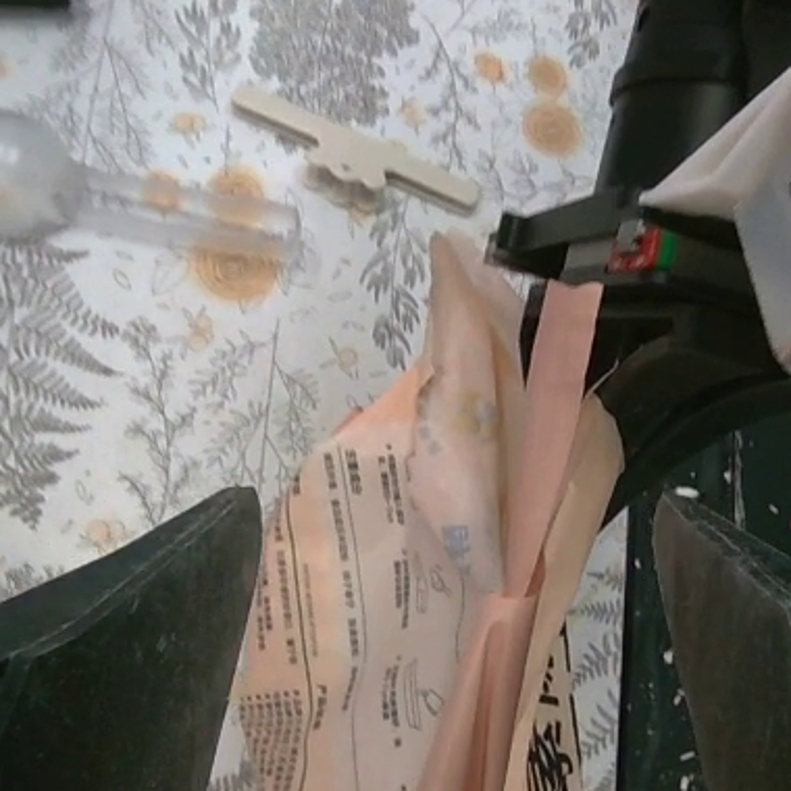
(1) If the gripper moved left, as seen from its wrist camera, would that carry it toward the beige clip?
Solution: Yes.
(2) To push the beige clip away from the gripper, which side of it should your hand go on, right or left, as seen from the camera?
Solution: Right.
